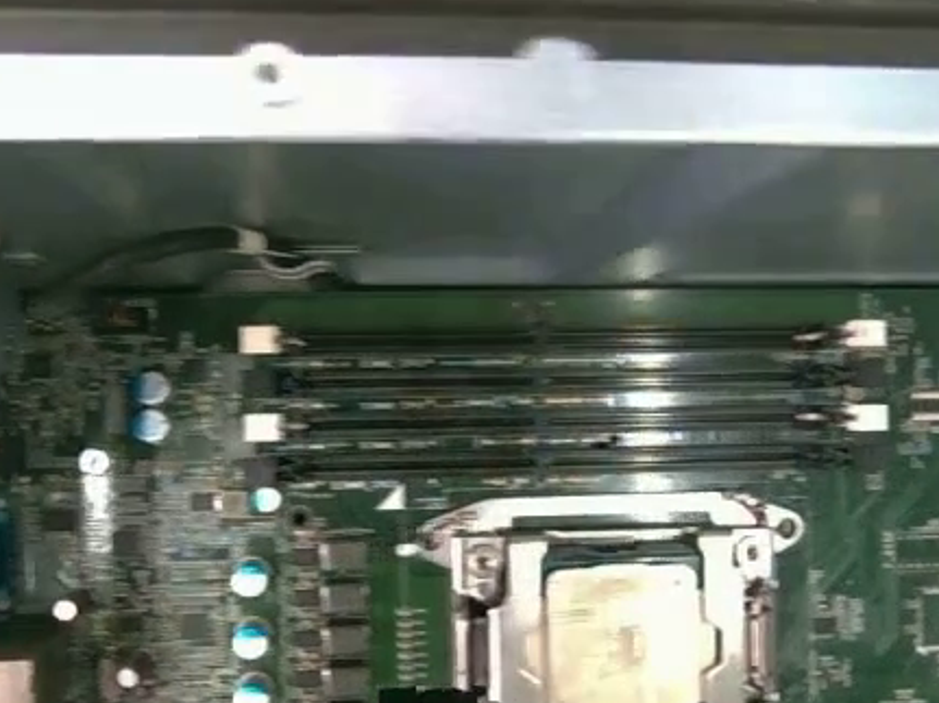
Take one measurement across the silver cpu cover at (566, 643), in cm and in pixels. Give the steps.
Real size ≈ 8.1 cm
Edges: (455, 647), (773, 637)
Apparent size = √((773 - 455)² + (647 - 637)²) = 318 px
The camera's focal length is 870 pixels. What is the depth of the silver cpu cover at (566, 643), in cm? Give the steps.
Depth = focal length × real size / apparent size = 870 × 8.1 / 318 = 22.2 cm
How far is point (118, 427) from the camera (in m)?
0.213
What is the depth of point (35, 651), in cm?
18.8
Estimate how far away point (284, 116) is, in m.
0.068
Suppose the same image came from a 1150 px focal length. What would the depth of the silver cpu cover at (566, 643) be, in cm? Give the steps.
Depth = focal length × real size / apparent size = 1150 × 8.1 / 318 = 29.3 cm
